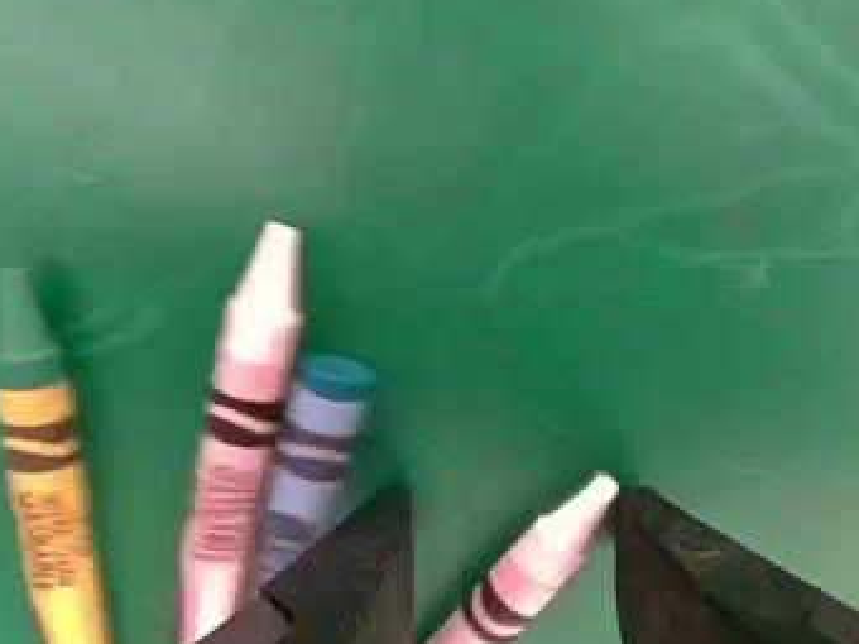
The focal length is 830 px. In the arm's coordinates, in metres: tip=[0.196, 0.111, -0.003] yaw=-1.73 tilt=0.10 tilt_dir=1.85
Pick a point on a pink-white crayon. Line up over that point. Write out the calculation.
Pink-white crayon: at (504, 614)
Where the gripper would land: (535, 535)
Offset right in the image ≈ -0.003 m
Offset up in the image ≈ -0.011 m
Image right, in the arm's axes = (cos(yaw), sin(yaw)) = (cos(-1.73), sin(-1.73)) = (-0.159, -0.987)
Image up, in the arm's axes = (-sin(yaw), cos(yaw)) = (0.987, -0.159)
Move = offset right · image right + offset up · image up = -0.003 · (-0.159, -0.987) + (-0.011) · (0.987, -0.159) = (-0.010, 0.005) m
New position = tip + move = (0.196, 0.111) + (-0.010, 0.005) = (0.186, 0.116) m
Distance to move = √((-0.010)² + 0.005²) = 0.011 m
Lined up already (within 0.02 m)? 0.011 < 0.02, so yes
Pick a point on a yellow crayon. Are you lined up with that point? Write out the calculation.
Yellow crayon: at (44, 506)
Where the gripper would land: (535, 535)
Offset right in the image ≈ -0.063 m
Offset up in the image ≈ 0.006 m
Image right, in the arm's axes = (cos(yaw), sin(yaw)) = (cos(-1.73), sin(-1.73)) = (-0.159, -0.987)
Image up, in the arm's axes = (-sin(yaw), cos(yaw)) = (0.987, -0.159)
Move = offset right · image right + offset up · image up = -0.063 · (-0.159, -0.987) + 0.006 · (0.987, -0.159) = (0.016, 0.061) m
New position = tip + move = (0.196, 0.111) + (0.016, 0.061) = (0.212, 0.172) m
Distance to move = √(0.016² + 0.061²) = 0.063 m
Lined up (within 0.02 m)? 0.063 ≥ 0.02, so no
